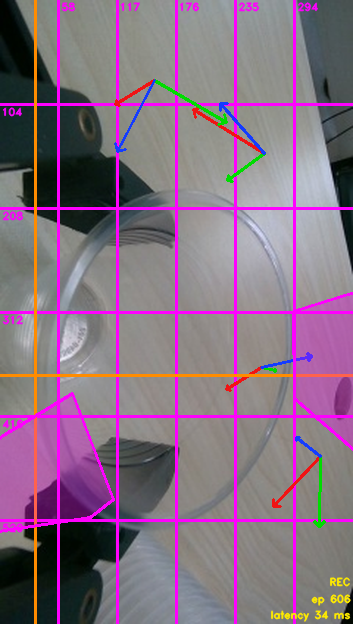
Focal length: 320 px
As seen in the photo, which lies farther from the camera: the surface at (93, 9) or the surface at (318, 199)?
surface at (318, 199)
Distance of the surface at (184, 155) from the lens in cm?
18.4
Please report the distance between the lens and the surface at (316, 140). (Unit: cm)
28.4
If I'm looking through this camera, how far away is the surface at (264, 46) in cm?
22.7
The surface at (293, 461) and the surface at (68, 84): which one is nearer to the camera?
surface at (68, 84)
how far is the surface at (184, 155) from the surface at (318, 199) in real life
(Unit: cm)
16.7
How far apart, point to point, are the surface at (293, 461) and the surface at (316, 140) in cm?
29.0
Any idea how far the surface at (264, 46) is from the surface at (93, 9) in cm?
14.1
